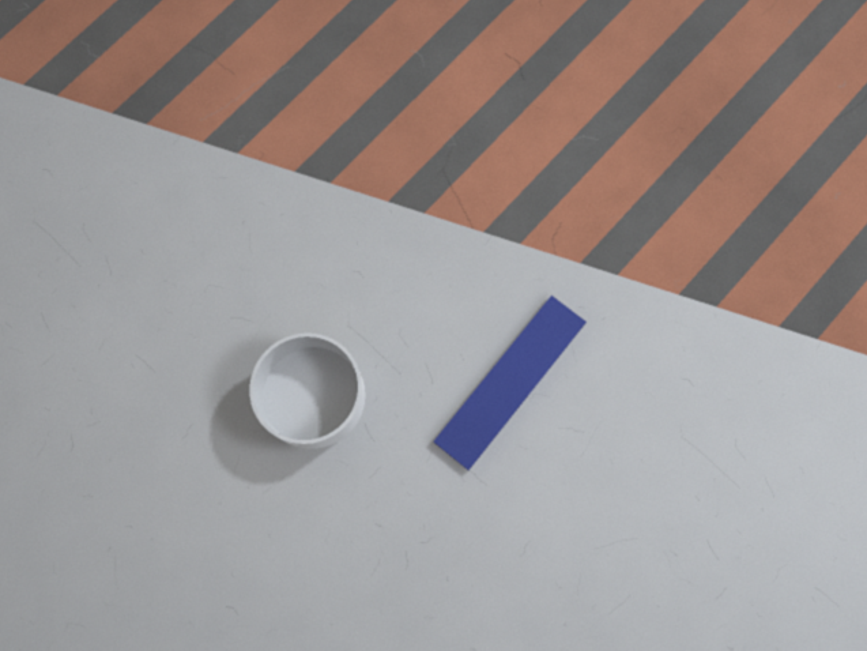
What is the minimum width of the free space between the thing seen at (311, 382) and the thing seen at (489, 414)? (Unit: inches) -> Approximately 1.3 in
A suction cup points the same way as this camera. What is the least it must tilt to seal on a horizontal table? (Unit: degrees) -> Approximately 14°
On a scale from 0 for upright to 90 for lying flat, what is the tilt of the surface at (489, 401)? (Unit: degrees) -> Approximately 90°
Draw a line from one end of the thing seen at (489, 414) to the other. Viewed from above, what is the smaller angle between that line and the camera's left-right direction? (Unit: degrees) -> Approximately 51°
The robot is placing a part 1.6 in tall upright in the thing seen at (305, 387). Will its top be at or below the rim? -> No
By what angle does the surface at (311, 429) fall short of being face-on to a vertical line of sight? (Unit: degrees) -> Approximately 0°
